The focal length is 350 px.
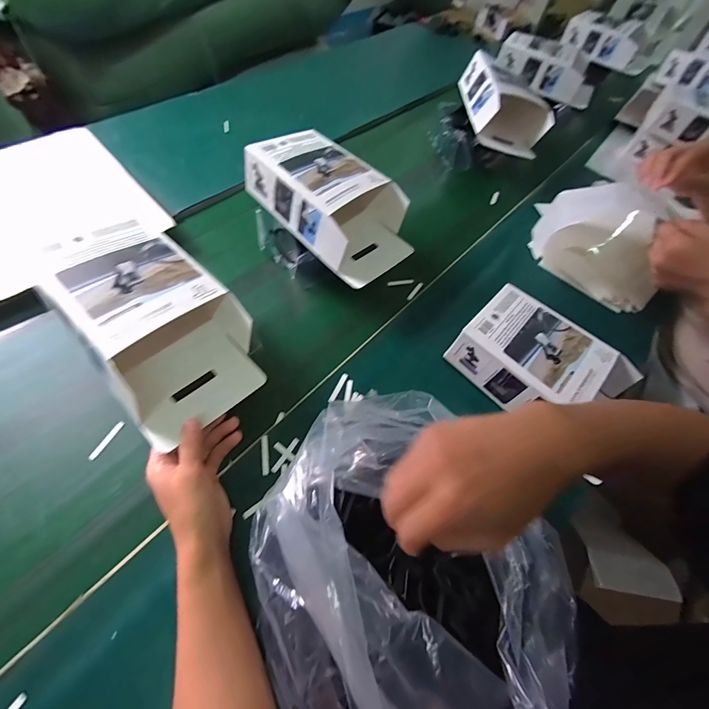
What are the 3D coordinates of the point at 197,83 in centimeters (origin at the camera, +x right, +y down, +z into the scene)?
(-60.0, -103.7, 135.0)

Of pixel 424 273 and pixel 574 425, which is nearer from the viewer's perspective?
pixel 574 425

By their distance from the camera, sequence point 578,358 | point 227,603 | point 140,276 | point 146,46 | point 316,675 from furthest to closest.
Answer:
point 146,46, point 578,358, point 140,276, point 227,603, point 316,675

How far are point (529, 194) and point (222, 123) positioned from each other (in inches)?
27.30

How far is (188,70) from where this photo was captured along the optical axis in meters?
1.301

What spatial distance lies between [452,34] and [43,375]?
5.170ft

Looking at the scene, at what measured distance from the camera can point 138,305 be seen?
0.352 meters

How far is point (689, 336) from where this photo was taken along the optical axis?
614 mm

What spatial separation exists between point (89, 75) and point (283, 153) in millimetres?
1147

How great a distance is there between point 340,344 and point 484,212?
480mm

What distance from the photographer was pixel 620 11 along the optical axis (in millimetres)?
1368

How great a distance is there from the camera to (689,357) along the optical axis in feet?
2.028

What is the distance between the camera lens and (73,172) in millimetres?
635

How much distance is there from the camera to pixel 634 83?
3.756 ft

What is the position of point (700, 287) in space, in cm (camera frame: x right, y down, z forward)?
(48.0, -9.3, 48.9)

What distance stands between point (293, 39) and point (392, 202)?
1931 mm

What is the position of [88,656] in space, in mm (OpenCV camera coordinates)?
(-236, 268, 313)

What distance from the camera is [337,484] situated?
0.354 m

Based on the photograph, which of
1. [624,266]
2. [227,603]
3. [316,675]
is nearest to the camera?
[316,675]

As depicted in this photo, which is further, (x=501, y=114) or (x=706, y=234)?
(x=501, y=114)

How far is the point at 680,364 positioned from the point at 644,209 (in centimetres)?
28.2

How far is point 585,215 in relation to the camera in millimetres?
678

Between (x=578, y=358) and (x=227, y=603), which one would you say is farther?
(x=578, y=358)
